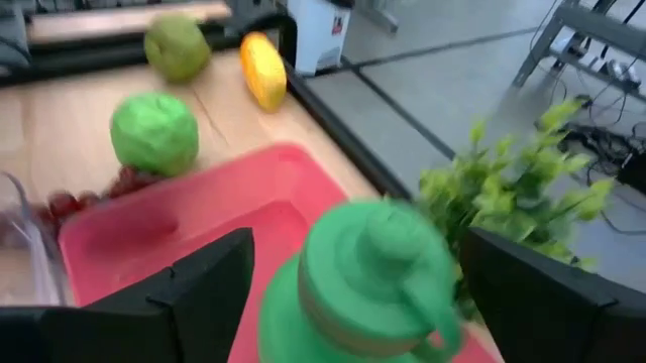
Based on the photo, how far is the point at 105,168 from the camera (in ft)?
1.088

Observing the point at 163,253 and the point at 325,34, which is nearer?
the point at 163,253

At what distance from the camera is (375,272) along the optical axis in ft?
0.289

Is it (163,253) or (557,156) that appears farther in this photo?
(163,253)

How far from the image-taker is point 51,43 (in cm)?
43.0

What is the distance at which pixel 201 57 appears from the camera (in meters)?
0.427

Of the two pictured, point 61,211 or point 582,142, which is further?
point 582,142

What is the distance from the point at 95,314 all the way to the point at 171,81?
1.504ft

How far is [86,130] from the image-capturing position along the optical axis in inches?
14.32

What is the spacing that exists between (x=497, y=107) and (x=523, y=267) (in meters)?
2.309

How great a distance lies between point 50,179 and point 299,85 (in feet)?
0.968

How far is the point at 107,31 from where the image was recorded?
0.476 metres

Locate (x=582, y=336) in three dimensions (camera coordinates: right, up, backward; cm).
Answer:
(4.9, -2.9, -6.1)

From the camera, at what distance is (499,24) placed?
2950mm

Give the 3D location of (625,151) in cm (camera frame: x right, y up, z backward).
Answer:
(170.6, 18.2, -184.4)

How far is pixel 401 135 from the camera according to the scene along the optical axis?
5.807 ft

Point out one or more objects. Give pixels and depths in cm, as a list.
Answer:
- smooth green plastic bottle (368,287): 8.8 cm
- pink tray (202,218): 28.3 cm

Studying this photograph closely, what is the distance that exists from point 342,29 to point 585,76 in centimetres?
194.6
